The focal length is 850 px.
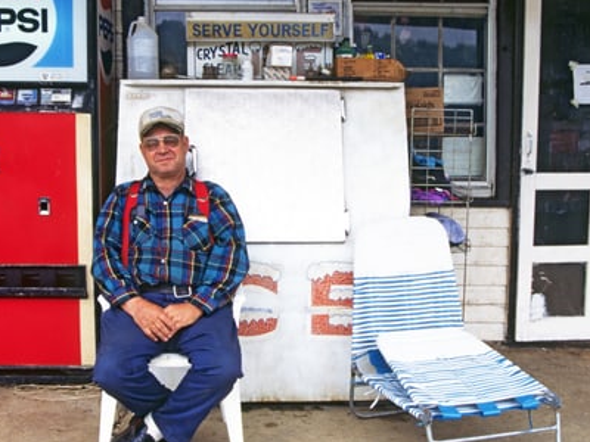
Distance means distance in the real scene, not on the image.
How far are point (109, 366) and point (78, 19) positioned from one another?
1.75 meters

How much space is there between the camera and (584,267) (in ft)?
16.3

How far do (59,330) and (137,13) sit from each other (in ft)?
5.82

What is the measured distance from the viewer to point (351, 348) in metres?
3.73

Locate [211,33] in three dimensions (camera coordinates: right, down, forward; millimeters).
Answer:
(-410, -926, 4183)

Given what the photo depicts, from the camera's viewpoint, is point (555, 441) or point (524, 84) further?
point (524, 84)

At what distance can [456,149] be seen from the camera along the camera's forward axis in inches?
192

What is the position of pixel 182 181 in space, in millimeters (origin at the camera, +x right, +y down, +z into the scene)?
(-462, -160, 3473)

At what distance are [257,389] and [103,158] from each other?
1.37m

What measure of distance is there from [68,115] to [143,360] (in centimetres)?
138

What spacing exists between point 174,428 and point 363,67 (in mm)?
1923

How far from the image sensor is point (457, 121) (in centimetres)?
488

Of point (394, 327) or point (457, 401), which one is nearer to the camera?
point (457, 401)

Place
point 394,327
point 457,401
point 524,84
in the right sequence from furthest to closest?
point 524,84 → point 394,327 → point 457,401

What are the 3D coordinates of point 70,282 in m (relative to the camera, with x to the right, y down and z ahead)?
(-1.07, 0.29, 4.03)

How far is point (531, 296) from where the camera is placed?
16.1ft

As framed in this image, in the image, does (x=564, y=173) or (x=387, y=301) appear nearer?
(x=387, y=301)

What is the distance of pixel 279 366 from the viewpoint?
12.6ft

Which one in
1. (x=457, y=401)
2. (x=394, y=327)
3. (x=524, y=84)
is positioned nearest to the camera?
(x=457, y=401)

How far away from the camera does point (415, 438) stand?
11.8ft

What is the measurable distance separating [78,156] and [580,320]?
9.85 feet

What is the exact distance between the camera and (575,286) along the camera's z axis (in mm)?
4966

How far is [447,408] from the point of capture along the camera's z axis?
303 centimetres
